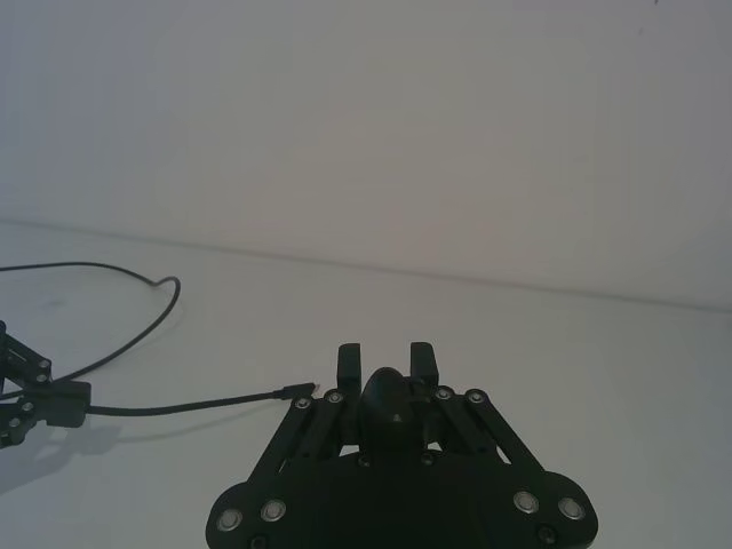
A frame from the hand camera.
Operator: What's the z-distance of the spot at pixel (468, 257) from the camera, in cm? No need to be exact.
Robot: 62
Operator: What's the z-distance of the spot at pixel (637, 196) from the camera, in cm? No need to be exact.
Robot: 54
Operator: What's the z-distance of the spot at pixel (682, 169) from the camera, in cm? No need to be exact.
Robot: 52
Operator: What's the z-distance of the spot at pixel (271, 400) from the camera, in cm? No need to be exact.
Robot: 42
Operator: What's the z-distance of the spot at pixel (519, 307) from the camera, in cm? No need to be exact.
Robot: 58
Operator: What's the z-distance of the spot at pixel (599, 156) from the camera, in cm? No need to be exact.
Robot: 52
